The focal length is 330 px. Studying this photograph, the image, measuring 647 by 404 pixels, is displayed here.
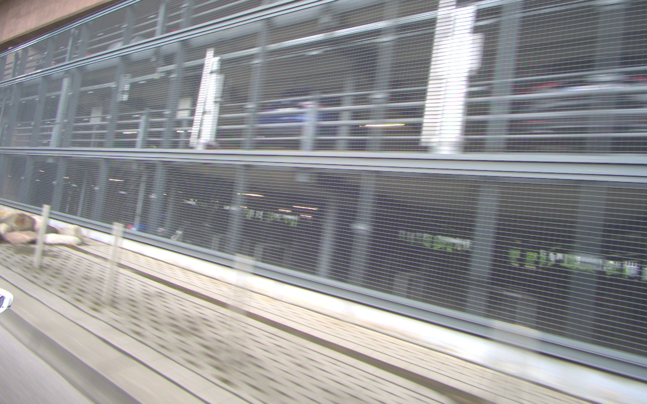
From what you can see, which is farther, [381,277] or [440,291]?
[381,277]

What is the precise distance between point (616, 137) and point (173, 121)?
24.9 feet

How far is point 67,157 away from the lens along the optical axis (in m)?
9.70

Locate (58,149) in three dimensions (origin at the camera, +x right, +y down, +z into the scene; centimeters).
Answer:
(-786, -176, 982)

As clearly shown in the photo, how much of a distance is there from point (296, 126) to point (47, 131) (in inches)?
377

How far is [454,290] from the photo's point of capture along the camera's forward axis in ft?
35.1

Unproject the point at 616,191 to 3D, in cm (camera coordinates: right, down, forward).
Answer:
(321, -21, 366)

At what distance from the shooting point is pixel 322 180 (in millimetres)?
5757

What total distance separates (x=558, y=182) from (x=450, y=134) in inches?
50.8

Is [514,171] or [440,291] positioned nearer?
[514,171]

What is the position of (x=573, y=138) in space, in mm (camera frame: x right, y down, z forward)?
(2789, -784, 3736)

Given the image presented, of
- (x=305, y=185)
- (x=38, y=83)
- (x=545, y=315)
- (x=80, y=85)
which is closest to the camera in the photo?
(x=305, y=185)

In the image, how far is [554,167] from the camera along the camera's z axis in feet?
11.6

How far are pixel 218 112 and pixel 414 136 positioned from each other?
3.89m

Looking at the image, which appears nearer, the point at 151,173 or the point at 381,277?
the point at 151,173

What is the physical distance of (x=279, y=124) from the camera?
19.6 ft

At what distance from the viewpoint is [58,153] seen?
9881 mm

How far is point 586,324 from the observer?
8.30m

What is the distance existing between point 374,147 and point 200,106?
4.00 metres

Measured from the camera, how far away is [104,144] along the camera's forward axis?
8504 millimetres

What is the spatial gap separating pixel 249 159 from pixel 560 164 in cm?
447

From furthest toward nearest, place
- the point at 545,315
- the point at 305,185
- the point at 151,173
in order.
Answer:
1. the point at 545,315
2. the point at 151,173
3. the point at 305,185

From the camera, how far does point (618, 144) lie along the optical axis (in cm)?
396
